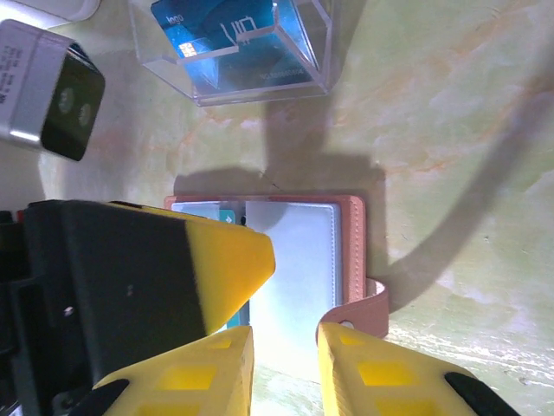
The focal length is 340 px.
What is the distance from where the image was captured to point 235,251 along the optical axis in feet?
0.36

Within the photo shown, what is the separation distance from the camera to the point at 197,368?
0.07 meters

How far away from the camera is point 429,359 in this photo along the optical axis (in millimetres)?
69

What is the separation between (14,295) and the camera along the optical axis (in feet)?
0.31

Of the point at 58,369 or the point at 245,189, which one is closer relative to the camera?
the point at 58,369

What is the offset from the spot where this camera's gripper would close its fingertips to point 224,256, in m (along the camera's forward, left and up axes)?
(0.015, 0.019, 0.021)

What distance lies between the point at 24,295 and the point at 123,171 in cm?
22.5

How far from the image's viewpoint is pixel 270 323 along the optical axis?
19.5 centimetres

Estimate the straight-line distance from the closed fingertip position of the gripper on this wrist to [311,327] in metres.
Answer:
0.09

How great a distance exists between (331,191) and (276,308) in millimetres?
73

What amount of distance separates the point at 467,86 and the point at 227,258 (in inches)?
4.60

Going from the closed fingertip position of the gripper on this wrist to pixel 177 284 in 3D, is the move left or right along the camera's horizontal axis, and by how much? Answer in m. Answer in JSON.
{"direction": "left", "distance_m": 0.032}

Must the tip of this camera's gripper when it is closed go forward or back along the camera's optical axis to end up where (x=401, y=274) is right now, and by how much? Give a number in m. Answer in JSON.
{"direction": "forward", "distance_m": 0.065}

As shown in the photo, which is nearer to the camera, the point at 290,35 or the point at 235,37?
the point at 290,35

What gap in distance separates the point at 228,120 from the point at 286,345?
14.1cm

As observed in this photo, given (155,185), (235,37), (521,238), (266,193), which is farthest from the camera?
(155,185)

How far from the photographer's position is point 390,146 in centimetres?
15.6

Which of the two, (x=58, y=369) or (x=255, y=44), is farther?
(x=255, y=44)

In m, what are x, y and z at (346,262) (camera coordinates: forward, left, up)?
(0.165, -0.033, -0.026)

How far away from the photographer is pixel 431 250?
14.9cm

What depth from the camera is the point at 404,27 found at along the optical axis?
0.15 m

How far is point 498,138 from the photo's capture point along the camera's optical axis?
5.13 inches

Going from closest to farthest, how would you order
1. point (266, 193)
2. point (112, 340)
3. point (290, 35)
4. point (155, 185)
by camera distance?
point (112, 340) < point (290, 35) < point (266, 193) < point (155, 185)

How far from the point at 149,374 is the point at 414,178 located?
0.13 meters

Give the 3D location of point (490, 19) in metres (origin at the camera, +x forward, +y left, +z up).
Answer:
(0.129, -0.081, 0.073)

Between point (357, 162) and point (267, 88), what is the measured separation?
0.218 feet

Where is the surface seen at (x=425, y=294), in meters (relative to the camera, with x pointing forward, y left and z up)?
(0.152, -0.066, -0.039)
